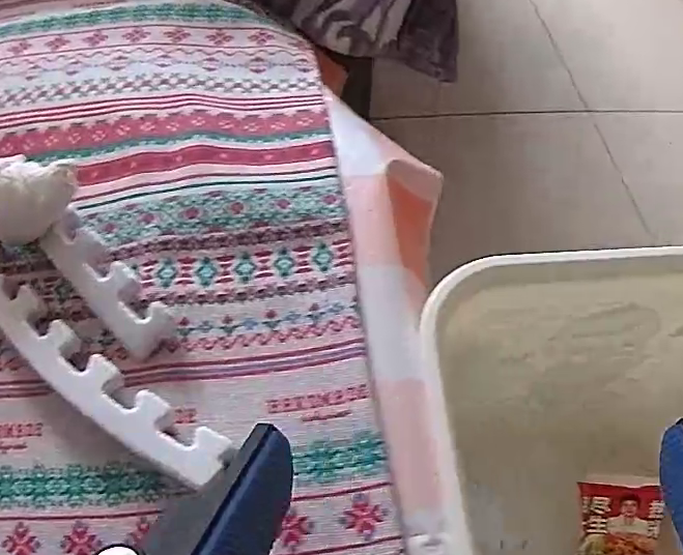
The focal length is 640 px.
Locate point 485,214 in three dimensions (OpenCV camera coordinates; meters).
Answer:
(0.146, -0.064, 0.639)

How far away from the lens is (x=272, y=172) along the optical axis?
31.8 centimetres

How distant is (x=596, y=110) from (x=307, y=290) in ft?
1.967

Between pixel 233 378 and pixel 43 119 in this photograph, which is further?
pixel 43 119

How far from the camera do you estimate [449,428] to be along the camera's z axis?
0.801 ft

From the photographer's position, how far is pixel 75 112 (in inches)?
13.35

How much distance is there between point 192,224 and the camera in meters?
0.296

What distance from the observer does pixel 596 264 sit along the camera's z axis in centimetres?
29.0

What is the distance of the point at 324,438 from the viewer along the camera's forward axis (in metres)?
0.244

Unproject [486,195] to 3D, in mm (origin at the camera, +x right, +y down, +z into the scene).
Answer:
(151, -87, 654)

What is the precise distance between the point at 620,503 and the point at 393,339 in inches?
10.16

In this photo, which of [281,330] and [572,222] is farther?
[572,222]

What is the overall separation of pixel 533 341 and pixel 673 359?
0.114m

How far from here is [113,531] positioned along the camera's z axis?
0.224 metres

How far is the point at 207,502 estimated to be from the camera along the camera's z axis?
9.0 cm

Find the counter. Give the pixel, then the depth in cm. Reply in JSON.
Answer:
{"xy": [272, 168], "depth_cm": 31.9}

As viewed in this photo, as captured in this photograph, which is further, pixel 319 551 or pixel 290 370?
pixel 290 370

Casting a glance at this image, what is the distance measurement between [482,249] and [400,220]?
0.324 meters
